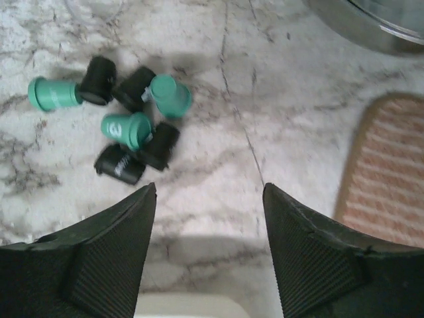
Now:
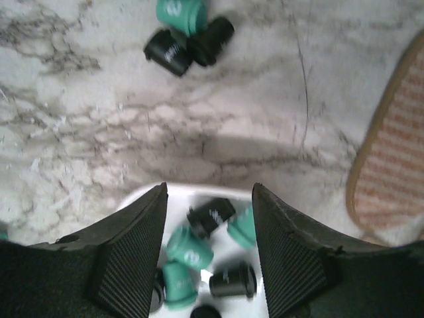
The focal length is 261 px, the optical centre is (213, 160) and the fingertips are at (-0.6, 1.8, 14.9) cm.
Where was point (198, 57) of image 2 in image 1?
[149, 162]
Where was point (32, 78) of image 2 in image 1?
out of view
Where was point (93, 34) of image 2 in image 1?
[49, 151]
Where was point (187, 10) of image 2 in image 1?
[127, 130]
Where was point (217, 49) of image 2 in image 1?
[167, 154]
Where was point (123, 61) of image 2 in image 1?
[80, 174]
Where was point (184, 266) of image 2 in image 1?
out of view
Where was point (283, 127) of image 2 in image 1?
[245, 221]
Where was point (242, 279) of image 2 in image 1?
out of view
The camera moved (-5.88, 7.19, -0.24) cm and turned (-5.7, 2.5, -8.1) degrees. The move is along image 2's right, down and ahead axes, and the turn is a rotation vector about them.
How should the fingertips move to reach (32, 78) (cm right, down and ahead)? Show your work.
In image 1: out of view, so can't triangulate
Estimated depth ≈ 28.4 cm
Right of the camera ≈ -20.0 cm
Down from the camera ≈ -9.1 cm
Offset = (right, down, depth) - fingertips = (-20.0, -9.1, 28.4) - (-0.6, 1.8, 14.9) = (-19.4, -10.9, 13.5) cm
Between the fingers? no
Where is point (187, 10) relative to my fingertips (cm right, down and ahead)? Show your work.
In image 1: (127, 130)
Lens distortion: small
Corrected for the turn = (127, 130) rotated by (5.7, -2.5, 8.1) degrees = (120, 90)
Parallax in y = 90 - 10 = 80 px
Pixels from centre = 90 - 160 = -70 px
Depth = (focal length · move down - pixels from centre · move ahead) / parallax = (261 · 7.19 - (-70) · (-0.24)) / 80 = (1876.59 - 16.8) / 80 = 1859.79 / 80 = 23.2 cm
Right of the camera ≈ -2.3 cm
Down from the camera ≈ -13.5 cm
Offset = (right, down, depth) - fingertips = (-2.3, -13.5, 23.2) - (-0.6, 1.8, 14.9) = (-1.7, -15.3, 8.3) cm
Between the fingers? no
